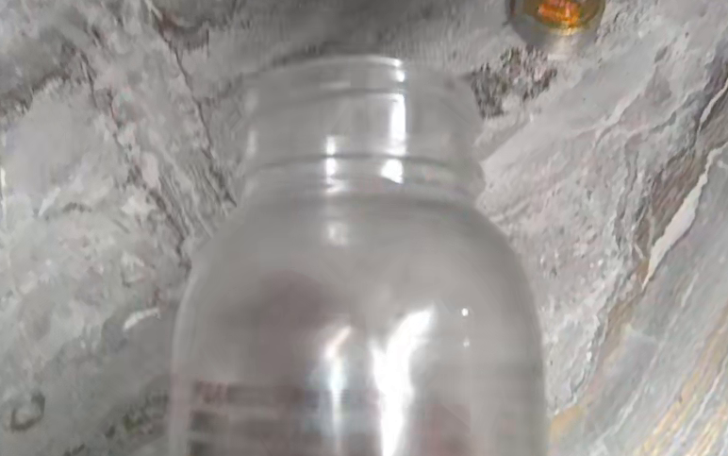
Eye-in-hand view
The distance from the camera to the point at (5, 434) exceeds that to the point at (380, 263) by 162 millimeters.
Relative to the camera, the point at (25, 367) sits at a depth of 246 millimeters.
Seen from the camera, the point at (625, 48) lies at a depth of 296 millimeters.
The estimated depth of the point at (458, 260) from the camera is 76 millimeters.
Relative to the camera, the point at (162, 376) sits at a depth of 242 millimeters.
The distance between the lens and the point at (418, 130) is 81 millimeters.
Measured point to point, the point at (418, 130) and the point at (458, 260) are 17 millimeters apart.
